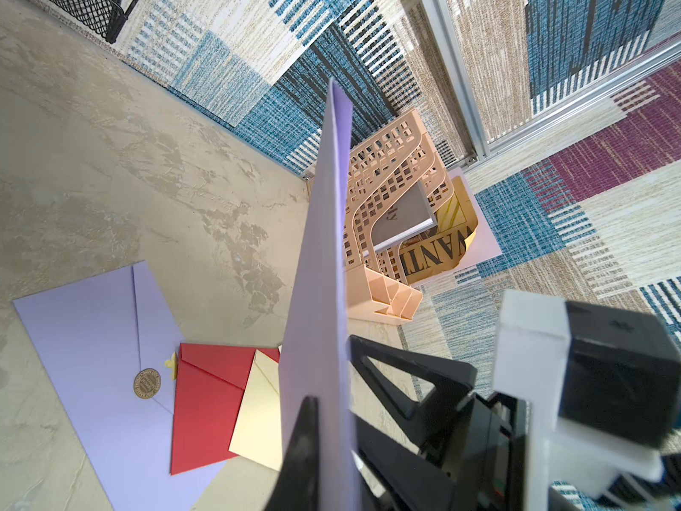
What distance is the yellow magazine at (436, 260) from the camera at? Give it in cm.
Around 73.5 cm
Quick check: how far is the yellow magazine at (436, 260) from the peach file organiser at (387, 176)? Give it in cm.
Around 27.2 cm
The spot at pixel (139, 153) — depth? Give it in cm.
Around 34.1 cm
